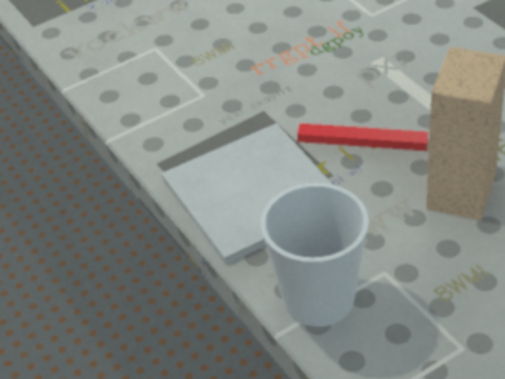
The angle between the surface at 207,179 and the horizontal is 0 deg.
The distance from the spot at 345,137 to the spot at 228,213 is 11cm.
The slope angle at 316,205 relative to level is 82 deg.
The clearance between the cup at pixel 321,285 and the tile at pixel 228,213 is 4cm.
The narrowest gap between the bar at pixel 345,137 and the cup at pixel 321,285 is 13cm.
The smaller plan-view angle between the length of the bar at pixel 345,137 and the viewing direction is 75 deg.
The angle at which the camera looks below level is 45 deg.
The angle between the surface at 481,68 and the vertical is 90 deg.
